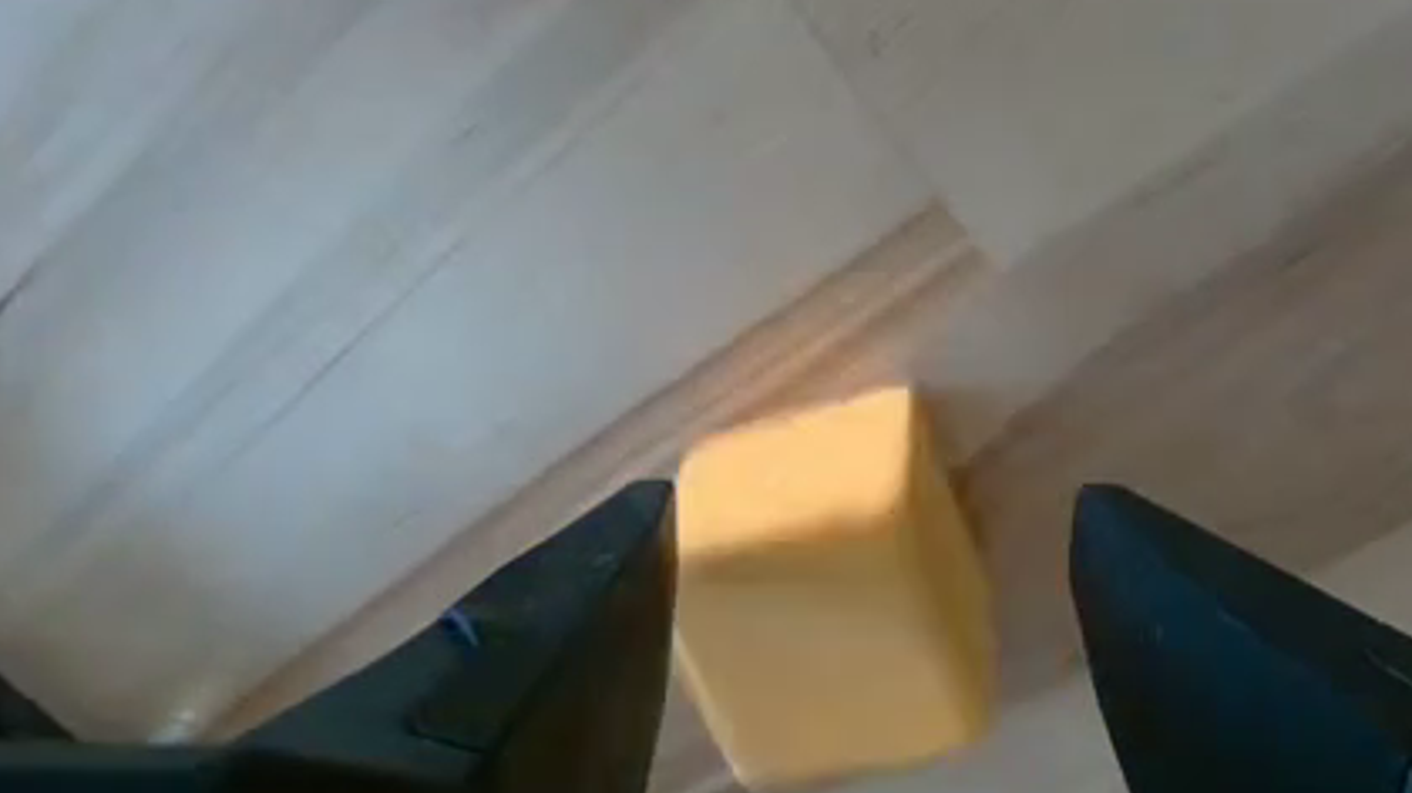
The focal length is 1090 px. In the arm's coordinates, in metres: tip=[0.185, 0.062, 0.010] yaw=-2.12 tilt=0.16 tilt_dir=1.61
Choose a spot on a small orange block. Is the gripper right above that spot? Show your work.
Small orange block: at (821, 589)
Where the gripper would land: (894, 537)
Offset right in the image ≈ -0.007 m
Offset up in the image ≈ -0.007 m
Image right, in the arm's axes = (cos(yaw), sin(yaw)) = (cos(-2.12), sin(-2.12)) = (-0.522, -0.853)
Image up, in the arm's axes = (-sin(yaw), cos(yaw)) = (0.853, -0.522)
Move = offset right × image right + offset up × image up = -0.007 × (-0.522, -0.853) + (-0.007) × (0.853, -0.522) = (-0.002, 0.010) m
New position = tip + move = (0.185, 0.062) + (-0.002, 0.010) = (0.183, 0.072) m
Distance to move = √((-0.002)² + 0.010²) = 0.010 m
Lined up (within 0.02 m)? 0.010 < 0.02, so yes
